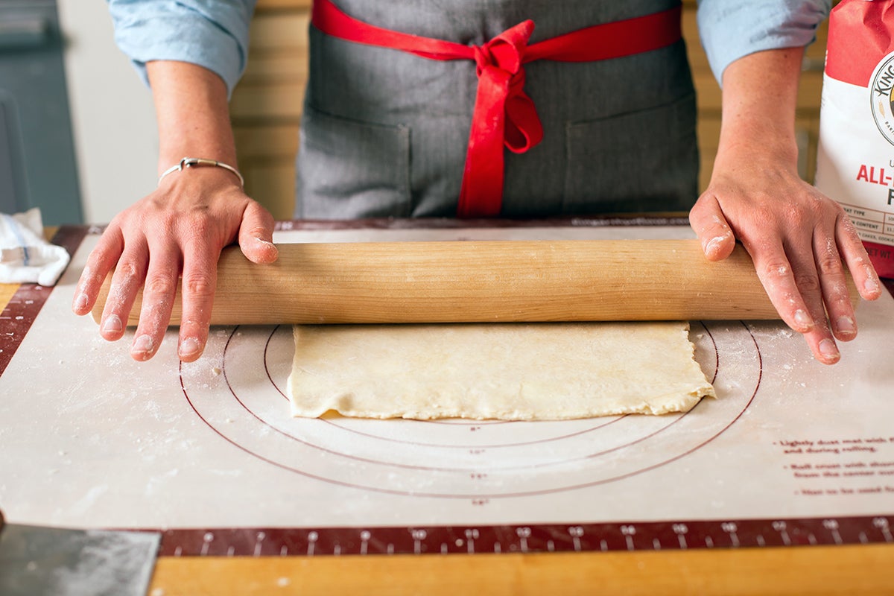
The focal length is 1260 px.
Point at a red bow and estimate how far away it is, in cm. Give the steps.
Position in the image: (498, 121)
Endpoints: (480, 215), (518, 24)
Apparent size = √((518 − 480)² + (215 − 24)²) = 195 px
Real size ≈ 14.6 cm
Distance = focal length × real size / apparent size = 1260 × 14.6 / 195 = 94.3 cm
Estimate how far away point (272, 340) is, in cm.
80.2
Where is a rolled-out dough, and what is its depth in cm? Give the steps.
Position in the image: (495, 369)
Endpoints: (291, 372), (702, 372)
Apparent size = 702 − 291 = 411 px
Real size ≈ 24.6 cm
Distance = focal length × real size / apparent size = 1260 × 24.6 / 411 = 75.4 cm
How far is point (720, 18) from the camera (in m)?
0.937
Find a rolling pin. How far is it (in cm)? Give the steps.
Position in the image: (479, 283)
Endpoints: (103, 289), (758, 283)
Apparent size = √((758 − 103)² + (289 − 283)²) = 655 px
Real size ≈ 41.1 cm
Distance = focal length × real size / apparent size = 1260 × 41.1 / 655 = 79.1 cm
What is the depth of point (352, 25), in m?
0.973
